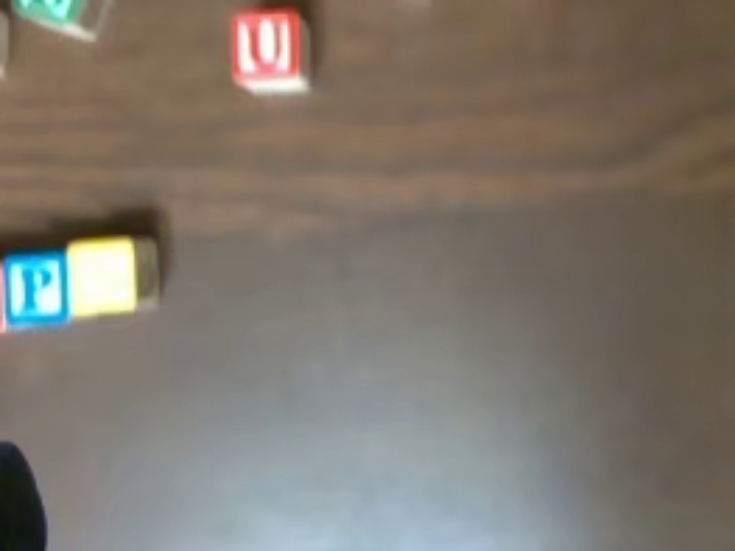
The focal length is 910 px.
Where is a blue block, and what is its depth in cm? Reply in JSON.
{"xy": [34, 267], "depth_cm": 40.5}
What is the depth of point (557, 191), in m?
0.43
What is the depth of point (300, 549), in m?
0.42
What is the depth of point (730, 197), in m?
0.42
